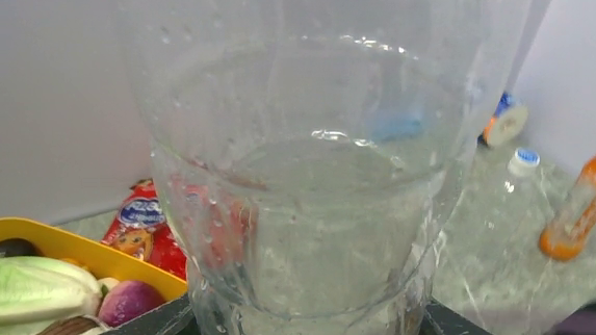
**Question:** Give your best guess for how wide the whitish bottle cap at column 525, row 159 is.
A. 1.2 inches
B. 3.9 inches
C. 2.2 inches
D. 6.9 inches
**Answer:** A

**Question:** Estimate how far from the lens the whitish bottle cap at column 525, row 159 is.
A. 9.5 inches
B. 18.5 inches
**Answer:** B

